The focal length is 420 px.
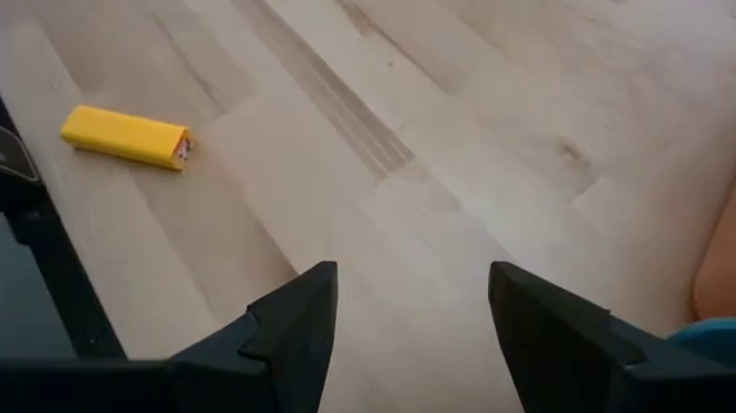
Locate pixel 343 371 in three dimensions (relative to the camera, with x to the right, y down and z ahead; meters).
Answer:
(-0.012, 0.078, 0.197)

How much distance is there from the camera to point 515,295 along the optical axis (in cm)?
8.8

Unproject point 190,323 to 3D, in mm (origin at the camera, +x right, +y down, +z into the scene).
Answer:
(-89, 59, 211)

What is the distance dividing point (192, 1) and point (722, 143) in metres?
0.359

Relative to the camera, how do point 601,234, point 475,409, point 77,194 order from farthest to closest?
point 77,194 → point 601,234 → point 475,409

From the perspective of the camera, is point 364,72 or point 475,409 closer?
point 475,409

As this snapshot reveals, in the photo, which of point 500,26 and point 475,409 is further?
point 500,26

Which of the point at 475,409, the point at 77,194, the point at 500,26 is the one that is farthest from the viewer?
the point at 500,26

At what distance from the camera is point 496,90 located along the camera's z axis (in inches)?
10.11

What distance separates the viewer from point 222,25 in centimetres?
29.2

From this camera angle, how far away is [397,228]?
8.84 inches

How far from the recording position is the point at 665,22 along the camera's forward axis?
27.1 centimetres

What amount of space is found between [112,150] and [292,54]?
4.92 inches

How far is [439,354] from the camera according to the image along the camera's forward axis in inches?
7.79

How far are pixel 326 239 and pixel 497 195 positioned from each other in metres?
0.097

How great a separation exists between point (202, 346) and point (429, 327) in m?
0.156

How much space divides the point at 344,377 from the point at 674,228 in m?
0.188

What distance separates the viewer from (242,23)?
0.956 ft

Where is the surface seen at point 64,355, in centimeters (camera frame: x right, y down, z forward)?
(-15.2, 7.5, 21.0)

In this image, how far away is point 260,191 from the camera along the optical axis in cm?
23.8

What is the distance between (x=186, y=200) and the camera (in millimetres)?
239

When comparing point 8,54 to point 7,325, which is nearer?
point 7,325

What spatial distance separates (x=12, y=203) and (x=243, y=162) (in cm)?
12.8
